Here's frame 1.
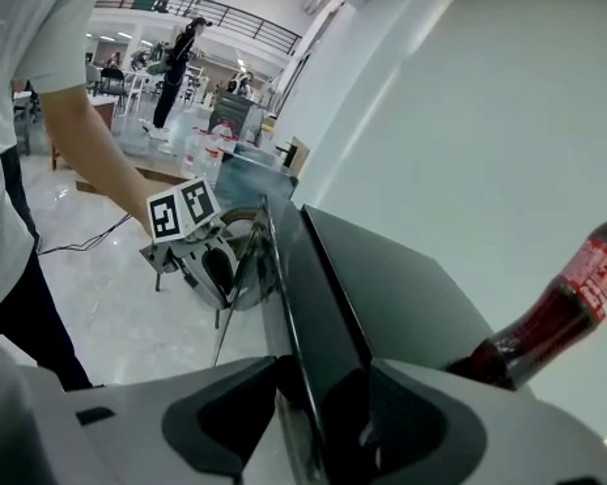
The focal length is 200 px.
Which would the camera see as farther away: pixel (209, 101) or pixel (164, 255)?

pixel (209, 101)

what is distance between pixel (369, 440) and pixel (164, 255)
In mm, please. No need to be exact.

323

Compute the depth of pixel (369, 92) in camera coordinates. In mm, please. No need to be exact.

1051

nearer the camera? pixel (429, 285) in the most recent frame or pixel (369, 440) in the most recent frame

pixel (369, 440) in the most recent frame

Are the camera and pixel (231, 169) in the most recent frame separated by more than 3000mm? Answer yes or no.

No.

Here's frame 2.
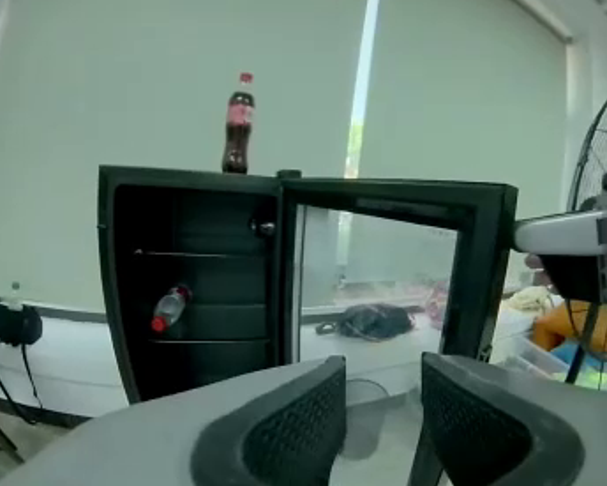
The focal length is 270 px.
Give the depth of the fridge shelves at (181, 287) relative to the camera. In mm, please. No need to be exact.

797

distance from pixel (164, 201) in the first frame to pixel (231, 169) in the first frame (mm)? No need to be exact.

1074

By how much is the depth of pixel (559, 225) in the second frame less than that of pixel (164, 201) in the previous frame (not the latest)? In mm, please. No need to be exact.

106

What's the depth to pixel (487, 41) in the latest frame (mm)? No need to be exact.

1065

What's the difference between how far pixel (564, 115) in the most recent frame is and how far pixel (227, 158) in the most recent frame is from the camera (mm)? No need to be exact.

666

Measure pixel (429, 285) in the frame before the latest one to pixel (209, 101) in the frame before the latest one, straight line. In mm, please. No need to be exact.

5710

